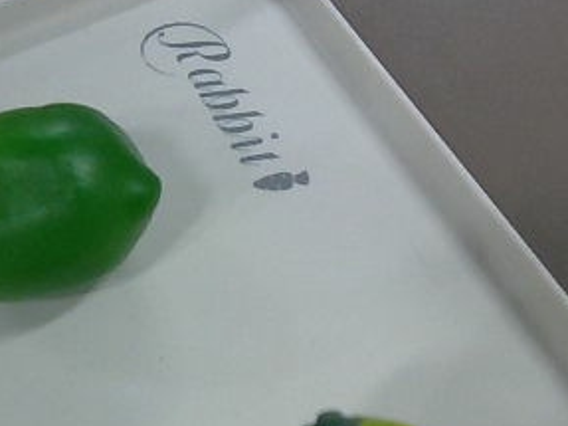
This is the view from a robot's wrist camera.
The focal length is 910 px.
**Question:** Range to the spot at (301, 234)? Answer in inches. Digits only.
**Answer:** 10.7

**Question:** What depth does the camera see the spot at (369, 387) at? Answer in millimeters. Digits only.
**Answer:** 242

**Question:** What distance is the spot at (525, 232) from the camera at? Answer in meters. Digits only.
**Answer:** 0.265

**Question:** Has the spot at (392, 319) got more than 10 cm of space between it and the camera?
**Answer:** yes

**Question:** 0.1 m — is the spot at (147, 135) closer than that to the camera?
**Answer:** no

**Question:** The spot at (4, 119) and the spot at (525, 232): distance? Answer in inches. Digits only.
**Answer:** 6.0

